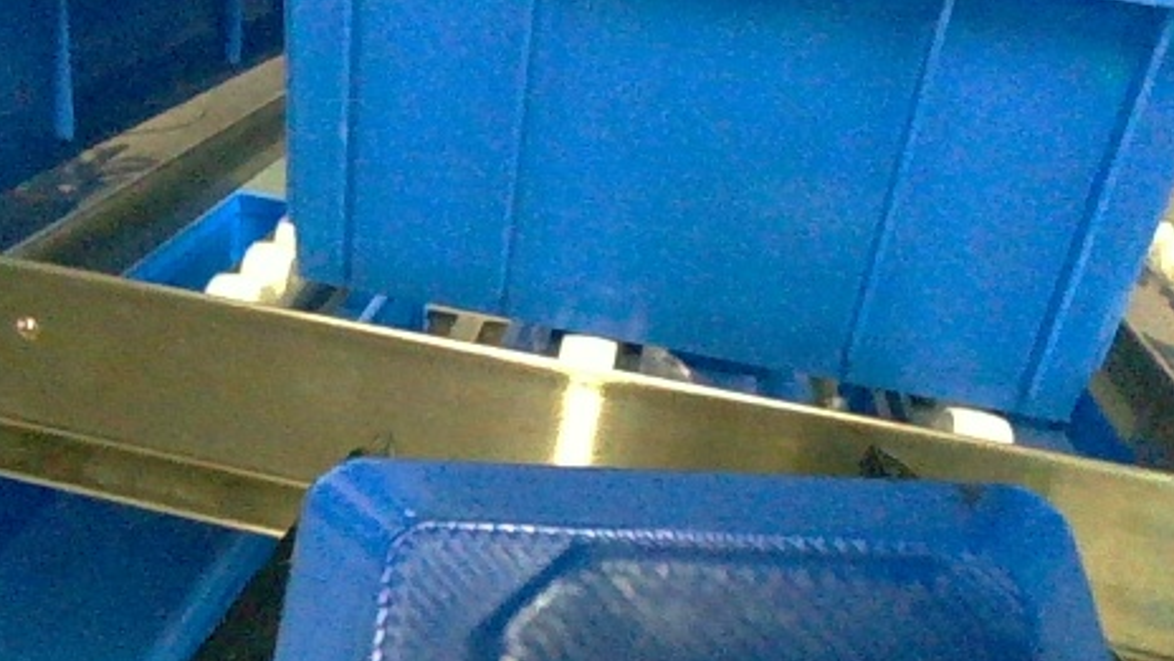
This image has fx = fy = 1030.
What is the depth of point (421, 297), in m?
0.403
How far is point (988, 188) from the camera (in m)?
0.350
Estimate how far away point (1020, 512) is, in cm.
7.2
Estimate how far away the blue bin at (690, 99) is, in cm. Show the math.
Real size ≈ 31.1 cm
Edges: (289, 26), (1172, 187)
Apparent size = √((1172 − 289)² + (187 − 26)²) = 898 px
Depth = focal length × real size / apparent size = 1030 × 31.1 / 898 = 35.7 cm
